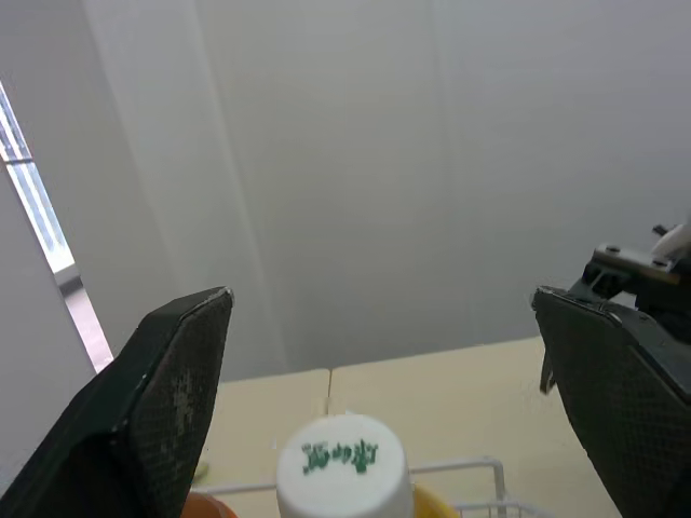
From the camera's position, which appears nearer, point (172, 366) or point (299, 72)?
point (172, 366)

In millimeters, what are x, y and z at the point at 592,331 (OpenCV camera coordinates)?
(45, 13, 77)

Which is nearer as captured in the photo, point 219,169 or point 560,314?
point 560,314

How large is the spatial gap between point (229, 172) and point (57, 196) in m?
0.319

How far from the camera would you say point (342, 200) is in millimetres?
829

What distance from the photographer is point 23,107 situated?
28.71 inches

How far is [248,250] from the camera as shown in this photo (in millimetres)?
865

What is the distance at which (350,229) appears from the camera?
2.777 ft

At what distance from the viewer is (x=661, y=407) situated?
0.204 ft

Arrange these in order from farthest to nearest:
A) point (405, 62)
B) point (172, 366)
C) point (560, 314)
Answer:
point (405, 62) → point (560, 314) → point (172, 366)

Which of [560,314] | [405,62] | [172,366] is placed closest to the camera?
[172,366]

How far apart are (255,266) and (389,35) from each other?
0.504m

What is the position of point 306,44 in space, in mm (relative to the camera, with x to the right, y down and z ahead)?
(-73, -384, 758)

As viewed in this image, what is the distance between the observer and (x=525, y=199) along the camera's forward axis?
0.812 meters

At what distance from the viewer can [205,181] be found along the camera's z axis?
2.683 ft

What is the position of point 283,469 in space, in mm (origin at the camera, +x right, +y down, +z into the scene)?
(-16, 52, 104)

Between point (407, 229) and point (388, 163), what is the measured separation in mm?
133

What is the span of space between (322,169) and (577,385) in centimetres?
76.3

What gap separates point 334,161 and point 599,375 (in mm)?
767

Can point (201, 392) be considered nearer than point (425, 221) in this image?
Yes

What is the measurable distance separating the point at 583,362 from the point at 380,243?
0.774 metres

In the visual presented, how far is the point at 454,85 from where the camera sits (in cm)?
76.3

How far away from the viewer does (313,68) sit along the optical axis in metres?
0.770
